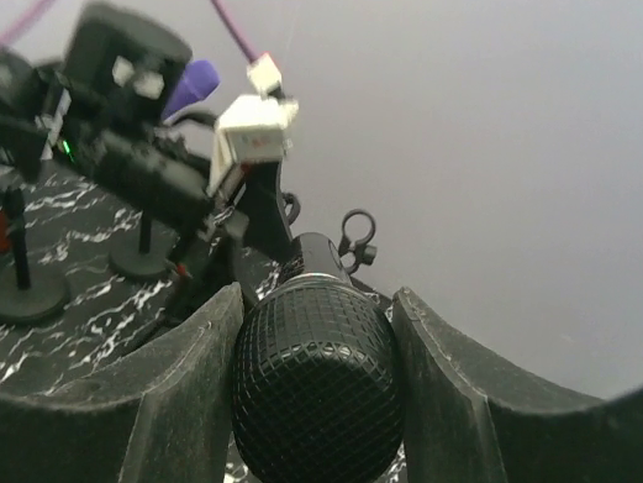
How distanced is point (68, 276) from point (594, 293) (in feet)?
2.648

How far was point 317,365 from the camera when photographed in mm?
106

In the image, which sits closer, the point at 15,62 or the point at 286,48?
the point at 15,62

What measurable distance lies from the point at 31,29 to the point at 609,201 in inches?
38.89

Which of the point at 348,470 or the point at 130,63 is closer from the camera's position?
the point at 348,470

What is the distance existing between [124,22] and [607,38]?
0.581m

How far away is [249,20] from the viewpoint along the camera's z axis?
32.33 inches

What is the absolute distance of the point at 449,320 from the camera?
0.873 metres

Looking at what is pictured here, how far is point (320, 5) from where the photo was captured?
75.3cm

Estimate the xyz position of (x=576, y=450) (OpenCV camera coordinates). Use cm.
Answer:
(2.4, 2.0, 4.6)

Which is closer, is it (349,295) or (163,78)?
(349,295)

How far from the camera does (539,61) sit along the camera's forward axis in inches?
25.24

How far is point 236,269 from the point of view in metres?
0.319

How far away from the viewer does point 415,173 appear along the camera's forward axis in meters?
0.794

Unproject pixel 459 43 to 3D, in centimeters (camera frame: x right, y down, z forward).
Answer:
(19.7, -28.1, 68.0)

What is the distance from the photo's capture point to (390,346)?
4.76 inches

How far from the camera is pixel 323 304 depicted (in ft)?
0.401

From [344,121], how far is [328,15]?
16.8 cm

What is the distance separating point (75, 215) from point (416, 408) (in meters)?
0.879

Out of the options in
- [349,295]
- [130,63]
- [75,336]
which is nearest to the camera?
[349,295]

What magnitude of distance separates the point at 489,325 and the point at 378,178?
320 millimetres

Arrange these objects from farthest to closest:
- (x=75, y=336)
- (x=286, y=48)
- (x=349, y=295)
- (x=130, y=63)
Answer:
(x=286, y=48) → (x=75, y=336) → (x=130, y=63) → (x=349, y=295)

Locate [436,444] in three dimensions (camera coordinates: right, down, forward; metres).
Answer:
(0.021, 0.036, 0.087)
